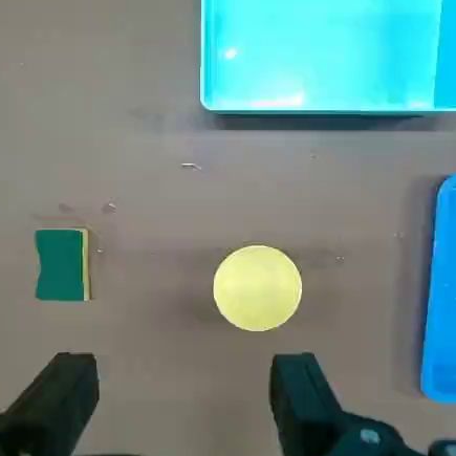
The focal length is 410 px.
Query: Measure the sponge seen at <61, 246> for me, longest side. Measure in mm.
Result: 107 mm.
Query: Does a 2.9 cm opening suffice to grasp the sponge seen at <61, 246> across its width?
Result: No.
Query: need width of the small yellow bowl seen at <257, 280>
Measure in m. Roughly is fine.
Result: 0.12 m.
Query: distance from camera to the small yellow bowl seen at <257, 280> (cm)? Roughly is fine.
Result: 55 cm.
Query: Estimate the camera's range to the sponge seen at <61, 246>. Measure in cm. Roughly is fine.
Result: 59 cm.
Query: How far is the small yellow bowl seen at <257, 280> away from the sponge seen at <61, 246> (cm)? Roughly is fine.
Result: 29 cm.
